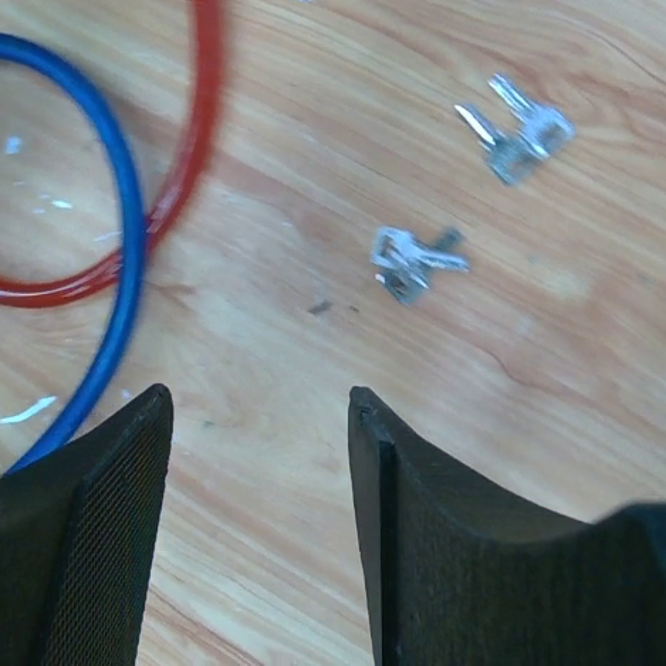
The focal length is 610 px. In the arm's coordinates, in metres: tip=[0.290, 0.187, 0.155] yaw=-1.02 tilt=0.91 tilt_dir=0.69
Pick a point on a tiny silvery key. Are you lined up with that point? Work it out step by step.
Tiny silvery key: pixel (413, 256)
Where the gripper would land if it went straight down: (323, 374)
Gap right in the picture ≈ 0.041 m
Gap up in the picture ≈ 0.053 m
Picture right, in the arm's axes = (cos(yaw), sin(yaw)) = (cos(-1.02), sin(-1.02)) = (0.523, -0.852)
Picture up, in the arm's axes = (-sin(yaw), cos(yaw)) = (0.852, 0.523)
Move = gap right · picture right + gap up · picture up = 0.041 · (0.523, -0.852) + 0.053 · (0.852, 0.523) = (0.067, -0.007) m
New position = tip + move = (0.290, 0.187) + (0.067, -0.007) = (0.357, 0.180) m
Length of the move = √(0.067² + (-0.007)²) = 0.067 m
Lined up (within 0.02 m)? 0.067 ≥ 0.02, so no
